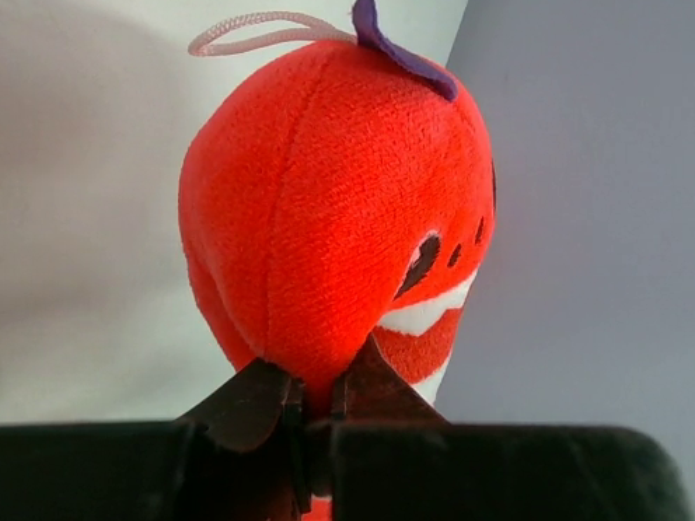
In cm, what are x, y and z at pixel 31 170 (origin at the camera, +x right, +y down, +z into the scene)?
(-12.0, -3.4, 20.6)

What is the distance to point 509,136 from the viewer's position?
28.73 inches

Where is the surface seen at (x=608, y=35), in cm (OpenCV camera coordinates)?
(32.9, -28.3, 68.3)

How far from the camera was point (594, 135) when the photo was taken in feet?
2.284

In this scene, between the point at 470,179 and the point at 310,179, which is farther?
the point at 470,179

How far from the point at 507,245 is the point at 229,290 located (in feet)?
2.231

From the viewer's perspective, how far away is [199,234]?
0.350 ft

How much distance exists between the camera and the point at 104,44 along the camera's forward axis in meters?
0.216

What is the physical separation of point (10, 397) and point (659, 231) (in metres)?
0.701

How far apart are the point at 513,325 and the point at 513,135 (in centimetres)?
25.6

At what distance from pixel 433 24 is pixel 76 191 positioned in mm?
475

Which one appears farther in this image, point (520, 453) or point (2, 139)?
point (2, 139)

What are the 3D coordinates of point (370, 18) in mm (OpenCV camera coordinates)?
(5, -52, 118)

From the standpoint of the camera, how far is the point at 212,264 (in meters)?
0.105

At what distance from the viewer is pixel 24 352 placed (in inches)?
9.26

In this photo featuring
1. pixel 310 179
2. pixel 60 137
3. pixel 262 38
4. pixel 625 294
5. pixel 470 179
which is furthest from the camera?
pixel 625 294

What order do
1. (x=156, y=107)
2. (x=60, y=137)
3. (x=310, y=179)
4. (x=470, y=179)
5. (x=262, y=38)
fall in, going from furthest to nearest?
(x=262, y=38) > (x=156, y=107) > (x=60, y=137) > (x=470, y=179) > (x=310, y=179)

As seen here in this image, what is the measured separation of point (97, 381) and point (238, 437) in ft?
0.834

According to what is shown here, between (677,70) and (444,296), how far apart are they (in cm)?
67.4

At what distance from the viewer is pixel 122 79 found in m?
0.231

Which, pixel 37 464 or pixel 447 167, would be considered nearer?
pixel 37 464

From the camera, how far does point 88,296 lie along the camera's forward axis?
259mm

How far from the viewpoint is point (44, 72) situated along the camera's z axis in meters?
0.197
